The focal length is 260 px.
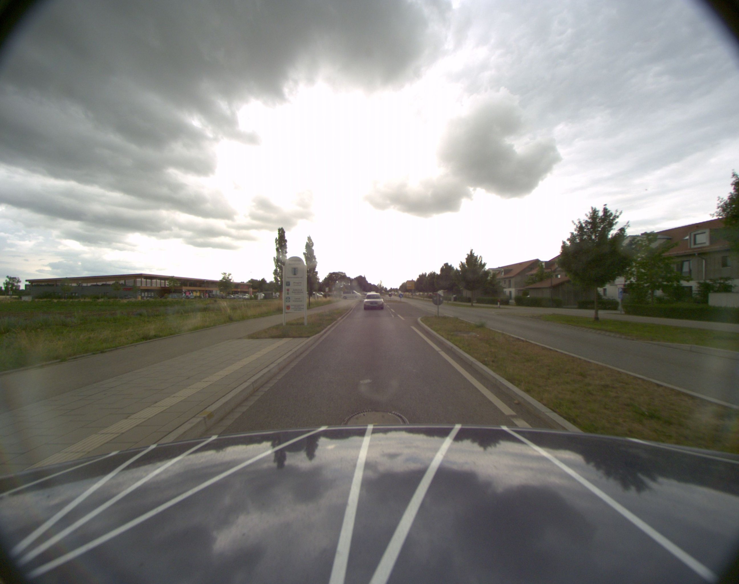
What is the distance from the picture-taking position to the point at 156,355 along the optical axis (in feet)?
22.4

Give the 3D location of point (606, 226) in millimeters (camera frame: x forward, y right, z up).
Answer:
(13676, 12434, 3600)

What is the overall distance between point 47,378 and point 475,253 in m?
35.7

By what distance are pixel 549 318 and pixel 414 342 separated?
13.1 metres

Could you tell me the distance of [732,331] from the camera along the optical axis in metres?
10.8

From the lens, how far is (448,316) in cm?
1621

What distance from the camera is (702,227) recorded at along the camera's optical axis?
30253 mm

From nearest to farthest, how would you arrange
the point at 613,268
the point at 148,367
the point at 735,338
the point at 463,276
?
the point at 148,367 < the point at 735,338 < the point at 613,268 < the point at 463,276

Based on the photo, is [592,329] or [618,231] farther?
[618,231]

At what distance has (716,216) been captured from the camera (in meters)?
8.48

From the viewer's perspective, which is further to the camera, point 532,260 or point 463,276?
point 532,260

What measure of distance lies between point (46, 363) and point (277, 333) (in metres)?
5.38

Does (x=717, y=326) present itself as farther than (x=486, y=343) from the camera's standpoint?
Yes

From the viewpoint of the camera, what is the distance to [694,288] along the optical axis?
27.9 metres

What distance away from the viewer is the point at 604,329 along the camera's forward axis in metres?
11.6

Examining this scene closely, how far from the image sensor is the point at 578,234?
15275mm

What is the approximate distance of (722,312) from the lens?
13599mm

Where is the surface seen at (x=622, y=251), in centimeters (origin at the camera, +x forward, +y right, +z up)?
(1299, 1259, 218)

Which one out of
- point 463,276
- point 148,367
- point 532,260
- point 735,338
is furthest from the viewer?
point 532,260

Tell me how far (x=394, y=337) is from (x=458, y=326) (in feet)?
10.7

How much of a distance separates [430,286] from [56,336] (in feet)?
172

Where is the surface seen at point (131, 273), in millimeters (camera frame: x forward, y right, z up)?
(79965, -73919, 6615)

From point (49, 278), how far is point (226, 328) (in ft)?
378
